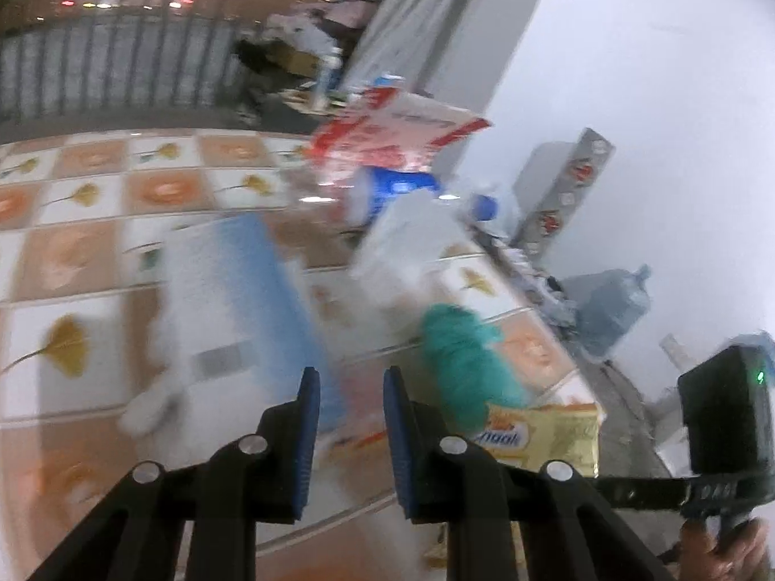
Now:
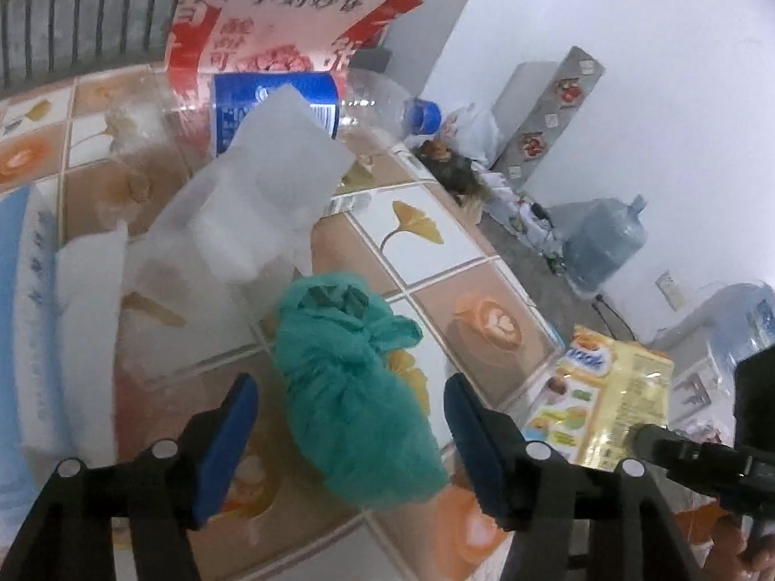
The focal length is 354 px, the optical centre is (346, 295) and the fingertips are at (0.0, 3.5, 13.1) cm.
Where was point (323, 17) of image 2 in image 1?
[427, 131]
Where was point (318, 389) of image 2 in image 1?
[462, 358]
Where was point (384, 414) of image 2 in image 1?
[502, 372]
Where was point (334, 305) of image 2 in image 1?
[466, 314]
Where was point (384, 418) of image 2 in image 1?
[502, 374]
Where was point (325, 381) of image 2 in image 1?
[467, 353]
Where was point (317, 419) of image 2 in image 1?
[464, 373]
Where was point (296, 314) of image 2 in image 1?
[442, 319]
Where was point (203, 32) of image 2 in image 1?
[347, 128]
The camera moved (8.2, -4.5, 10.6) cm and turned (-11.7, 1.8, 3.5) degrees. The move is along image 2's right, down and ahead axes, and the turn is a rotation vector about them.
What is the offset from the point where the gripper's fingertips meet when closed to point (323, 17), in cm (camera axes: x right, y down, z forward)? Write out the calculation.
Match in image 1: (427, 131)
Lens distortion: too large to triangulate
Estimated depth ≈ 20.3 cm
Right of the camera ≈ -1.7 cm
Down from the camera ≈ -20.7 cm
From the fingertips = (right, down, depth) − fingertips = (-1.7, -20.7, 20.3) − (0.0, 3.5, 13.1) = (-1.7, -24.2, 7.2) cm
Between the fingers? no
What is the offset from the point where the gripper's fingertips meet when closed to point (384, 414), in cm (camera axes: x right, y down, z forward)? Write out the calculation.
Match in image 1: (502, 372)
Lens distortion: significant, but it mostly cancels in the depth
Corrected for the turn = (502, 372) rotated by (11.7, -1.8, -3.5) degrees = (488, 289)
Disparity in y = 289 − 414 = -125 px
Pixels from centre = 289 − 295 = -6 px
Depth = (focal length × move down − pixels from centre × move ahead) / disparity = (354 × (-4.5) − (-6) × 10.6) / (-125) = (-1593 − (-63.6)) / (-125) = -1529.4 / (-125) = 12.2 cm
Right of the camera ≈ 1.4 cm
Down from the camera ≈ 4.3 cm
From the fingertips = (right, down, depth) − fingertips = (1.4, 4.3, 12.2) − (0.0, 3.5, 13.1) = (1.4, 0.8, -0.9) cm
Between the fingers? yes
